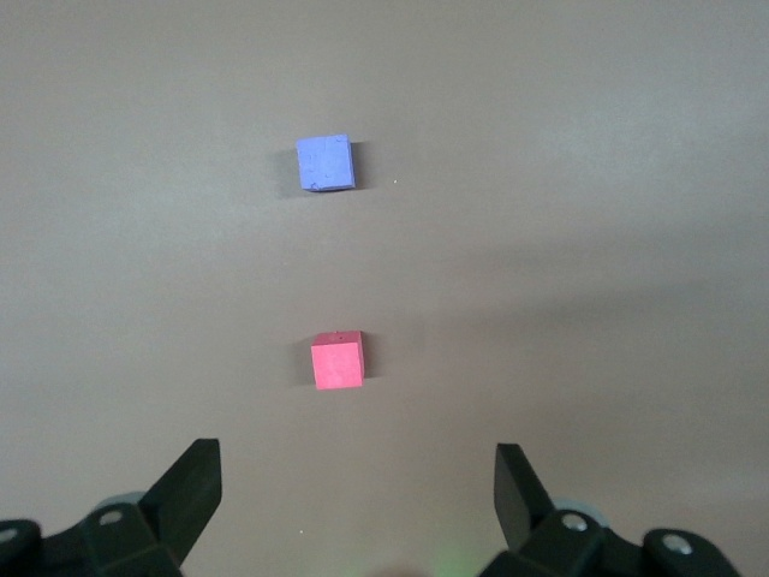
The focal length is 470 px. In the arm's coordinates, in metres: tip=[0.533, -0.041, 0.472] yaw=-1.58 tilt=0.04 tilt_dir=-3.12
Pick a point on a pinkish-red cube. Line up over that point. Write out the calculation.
Pinkish-red cube: at (338, 351)
Going straight down, the gripper lands at: (380, 295)
Gap right in the picture ≈ -0.054 m
Gap up in the picture ≈ -0.063 m
Picture right, in the arm's axes = (cos(yaw), sin(yaw)) = (cos(-1.58), sin(-1.58)) = (-0.009, -1.000)
Picture up, in the arm's axes = (-sin(yaw), cos(yaw)) = (1.000, -0.009)
Move = gap right × picture right + gap up × picture up = -0.054 × (-0.009, -1.000) + (-0.063) × (1.000, -0.009) = (-0.063, 0.055) m
Target = tip + move = (0.533, -0.041) + (-0.063, 0.055) = (0.470, 0.014) m
Distance to move = √((-0.063)² + 0.055²) = 0.084 m
Lined up before the move (within 0.02 m)? 0.084 ≥ 0.02, so no
